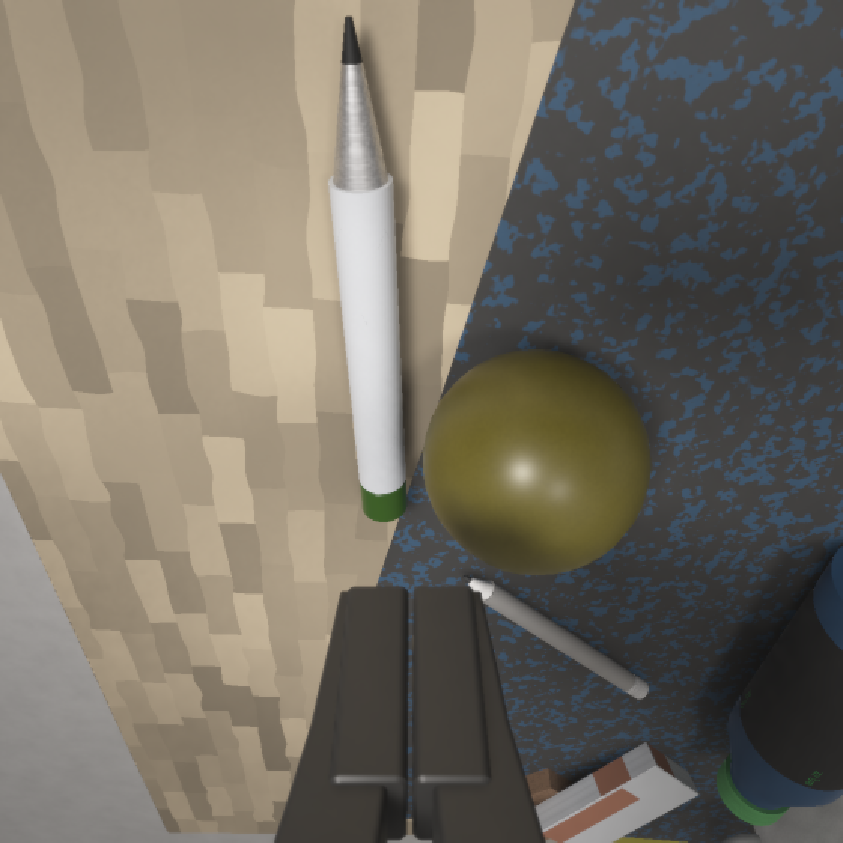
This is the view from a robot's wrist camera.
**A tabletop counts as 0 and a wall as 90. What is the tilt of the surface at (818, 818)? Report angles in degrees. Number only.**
90

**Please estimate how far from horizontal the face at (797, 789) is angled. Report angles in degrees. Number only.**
24

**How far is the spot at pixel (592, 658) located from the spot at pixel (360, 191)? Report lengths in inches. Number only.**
8.3

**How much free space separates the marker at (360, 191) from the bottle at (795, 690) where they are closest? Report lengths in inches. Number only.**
5.6

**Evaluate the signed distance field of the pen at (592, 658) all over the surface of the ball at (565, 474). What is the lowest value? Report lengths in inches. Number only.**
2.2

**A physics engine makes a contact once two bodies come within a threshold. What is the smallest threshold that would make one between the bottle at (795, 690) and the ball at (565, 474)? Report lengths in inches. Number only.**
3.7

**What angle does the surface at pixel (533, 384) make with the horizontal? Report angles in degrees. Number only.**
82

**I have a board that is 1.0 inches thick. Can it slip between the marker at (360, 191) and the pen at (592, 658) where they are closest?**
yep

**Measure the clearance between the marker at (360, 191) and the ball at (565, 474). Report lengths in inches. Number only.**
0.4

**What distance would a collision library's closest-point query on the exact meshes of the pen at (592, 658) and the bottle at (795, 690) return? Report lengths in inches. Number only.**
1.4

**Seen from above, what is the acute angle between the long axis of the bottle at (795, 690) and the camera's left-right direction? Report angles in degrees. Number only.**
88

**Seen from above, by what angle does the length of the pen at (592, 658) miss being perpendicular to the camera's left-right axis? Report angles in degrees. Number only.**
44

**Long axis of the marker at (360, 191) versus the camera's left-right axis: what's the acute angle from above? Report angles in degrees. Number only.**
89

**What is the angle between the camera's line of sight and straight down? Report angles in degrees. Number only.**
41

